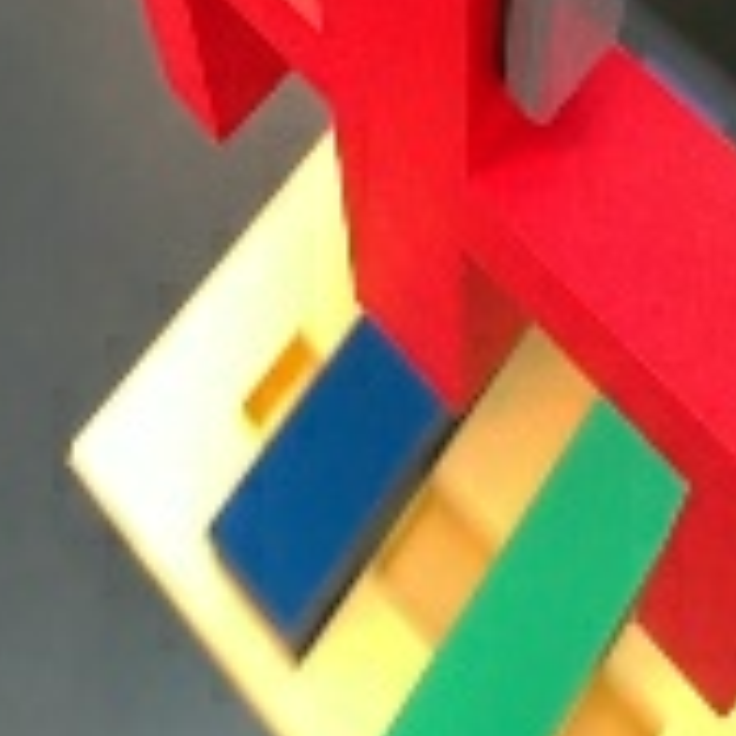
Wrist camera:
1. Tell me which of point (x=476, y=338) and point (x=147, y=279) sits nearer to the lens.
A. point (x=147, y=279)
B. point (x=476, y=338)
B. point (x=476, y=338)
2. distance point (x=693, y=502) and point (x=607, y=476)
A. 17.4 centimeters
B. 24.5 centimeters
A. 17.4 centimeters
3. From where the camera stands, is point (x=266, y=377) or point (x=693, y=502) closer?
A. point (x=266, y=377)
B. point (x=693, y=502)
B. point (x=693, y=502)
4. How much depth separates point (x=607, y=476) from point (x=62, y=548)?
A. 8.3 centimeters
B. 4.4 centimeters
A. 8.3 centimeters
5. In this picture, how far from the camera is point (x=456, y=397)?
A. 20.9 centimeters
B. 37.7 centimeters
A. 20.9 centimeters
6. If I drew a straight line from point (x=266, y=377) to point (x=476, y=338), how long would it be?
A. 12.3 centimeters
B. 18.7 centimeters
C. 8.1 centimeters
B. 18.7 centimeters
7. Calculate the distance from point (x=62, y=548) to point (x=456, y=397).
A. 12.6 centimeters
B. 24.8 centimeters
B. 24.8 centimeters
